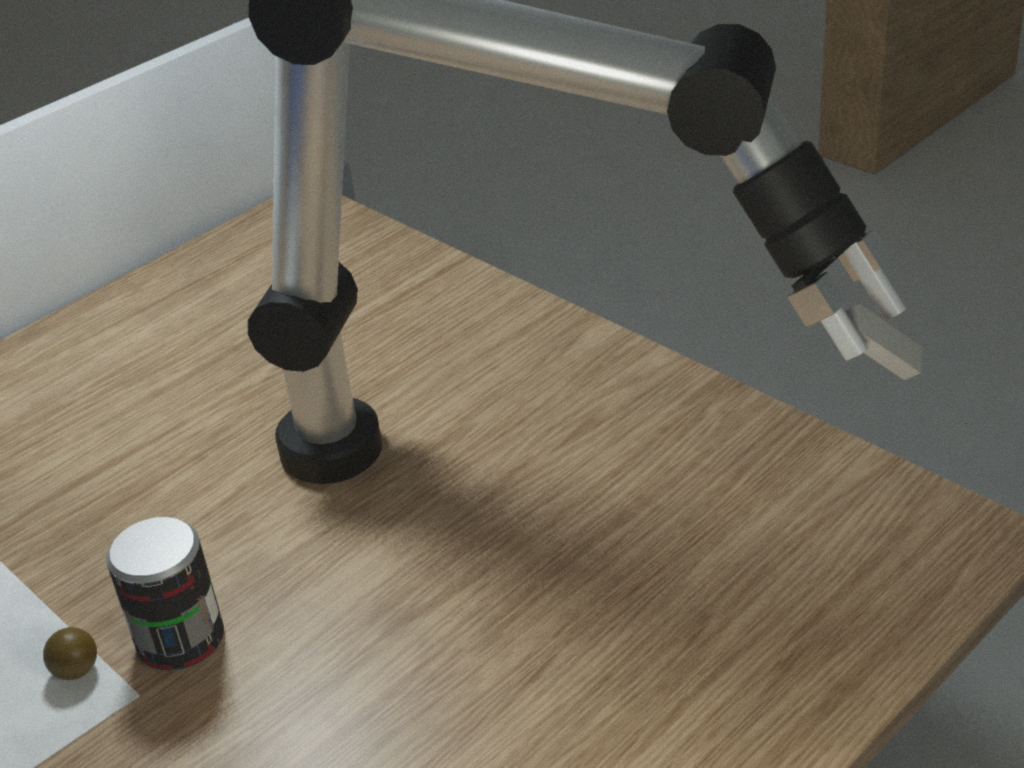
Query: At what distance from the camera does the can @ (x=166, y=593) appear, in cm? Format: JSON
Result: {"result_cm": 115}
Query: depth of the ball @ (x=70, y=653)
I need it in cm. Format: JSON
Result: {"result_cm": 118}
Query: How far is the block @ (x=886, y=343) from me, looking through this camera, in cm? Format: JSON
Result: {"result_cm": 117}
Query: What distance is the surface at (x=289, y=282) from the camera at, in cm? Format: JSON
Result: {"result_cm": 126}
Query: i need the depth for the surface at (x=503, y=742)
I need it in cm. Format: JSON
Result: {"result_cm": 112}
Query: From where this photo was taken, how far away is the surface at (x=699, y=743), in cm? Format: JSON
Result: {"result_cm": 111}
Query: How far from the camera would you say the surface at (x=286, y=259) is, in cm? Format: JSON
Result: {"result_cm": 125}
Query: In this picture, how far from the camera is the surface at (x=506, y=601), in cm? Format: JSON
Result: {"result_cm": 124}
